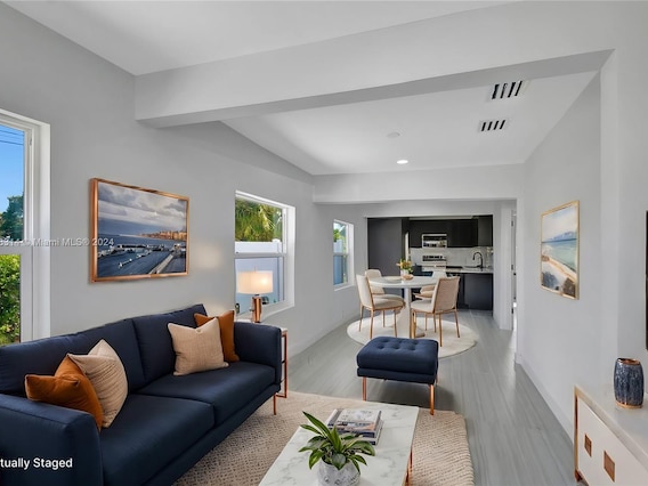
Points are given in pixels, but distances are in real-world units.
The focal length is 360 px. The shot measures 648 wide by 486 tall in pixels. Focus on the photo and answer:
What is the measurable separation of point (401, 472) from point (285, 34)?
2.36 m

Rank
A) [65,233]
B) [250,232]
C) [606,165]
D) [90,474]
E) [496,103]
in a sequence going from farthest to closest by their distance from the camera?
[250,232]
[496,103]
[65,233]
[606,165]
[90,474]

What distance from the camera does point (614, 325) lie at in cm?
170

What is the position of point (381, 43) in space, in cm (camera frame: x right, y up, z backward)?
(32, 111, -203)

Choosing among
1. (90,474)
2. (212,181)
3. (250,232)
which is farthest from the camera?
(250,232)

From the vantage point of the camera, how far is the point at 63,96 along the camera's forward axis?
2211 millimetres

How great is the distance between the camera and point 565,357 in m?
2.86

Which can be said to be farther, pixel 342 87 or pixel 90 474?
pixel 342 87

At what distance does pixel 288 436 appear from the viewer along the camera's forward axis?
2682 millimetres

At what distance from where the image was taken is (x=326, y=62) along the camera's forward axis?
2137 mm

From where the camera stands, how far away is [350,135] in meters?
3.63

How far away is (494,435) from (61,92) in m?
3.69

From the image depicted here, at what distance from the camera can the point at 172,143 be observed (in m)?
3.00

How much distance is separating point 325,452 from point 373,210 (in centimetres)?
648

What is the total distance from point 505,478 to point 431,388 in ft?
2.89

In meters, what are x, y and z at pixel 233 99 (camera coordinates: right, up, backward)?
(-0.58, 0.92, -2.36)

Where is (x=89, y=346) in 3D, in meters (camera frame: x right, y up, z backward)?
(-1.35, -0.59, -2.13)

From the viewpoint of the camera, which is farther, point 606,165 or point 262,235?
point 262,235

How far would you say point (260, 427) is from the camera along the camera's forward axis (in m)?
2.83

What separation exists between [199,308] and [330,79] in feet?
6.98

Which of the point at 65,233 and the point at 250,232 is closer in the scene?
the point at 65,233

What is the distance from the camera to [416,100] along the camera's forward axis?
2791 mm

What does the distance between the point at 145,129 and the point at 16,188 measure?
957 mm
